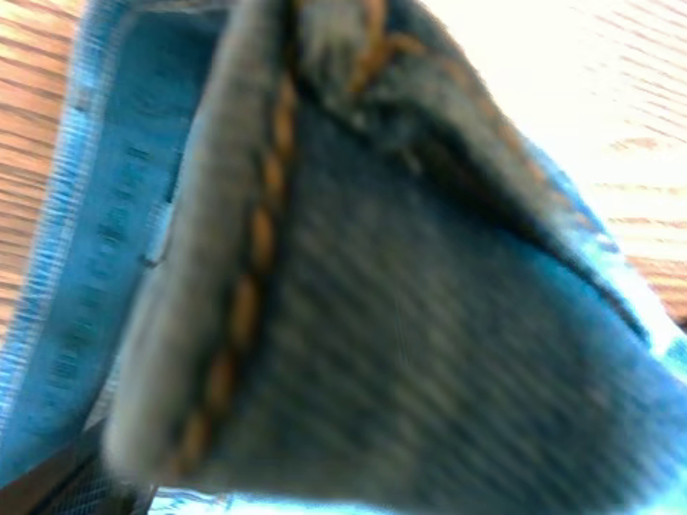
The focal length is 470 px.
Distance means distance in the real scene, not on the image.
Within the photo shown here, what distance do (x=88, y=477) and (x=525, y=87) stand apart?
20.0 centimetres

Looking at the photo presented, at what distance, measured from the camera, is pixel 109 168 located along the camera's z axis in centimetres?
16.5

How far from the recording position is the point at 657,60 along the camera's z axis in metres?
0.206

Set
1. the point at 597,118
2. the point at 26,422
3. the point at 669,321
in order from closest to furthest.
the point at 26,422, the point at 597,118, the point at 669,321

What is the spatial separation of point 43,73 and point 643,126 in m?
0.243

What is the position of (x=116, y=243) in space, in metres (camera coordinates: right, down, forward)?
(-0.087, -0.005, 0.172)

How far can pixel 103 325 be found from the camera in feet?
0.582

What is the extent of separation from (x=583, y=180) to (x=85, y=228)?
20.9 cm

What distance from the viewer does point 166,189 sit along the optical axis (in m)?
0.172

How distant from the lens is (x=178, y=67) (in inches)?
6.29

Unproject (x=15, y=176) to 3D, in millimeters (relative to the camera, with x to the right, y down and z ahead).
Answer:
(-120, -30, 160)

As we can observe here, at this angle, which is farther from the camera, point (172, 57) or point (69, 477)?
point (172, 57)

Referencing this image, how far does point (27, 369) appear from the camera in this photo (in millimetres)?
174

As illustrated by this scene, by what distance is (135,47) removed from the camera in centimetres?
15.6

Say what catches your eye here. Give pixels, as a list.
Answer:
- orange-stitched waistband (318,286)

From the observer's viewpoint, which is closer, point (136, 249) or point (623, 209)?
point (136, 249)

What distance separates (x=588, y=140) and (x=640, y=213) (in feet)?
0.149

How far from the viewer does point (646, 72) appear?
206mm
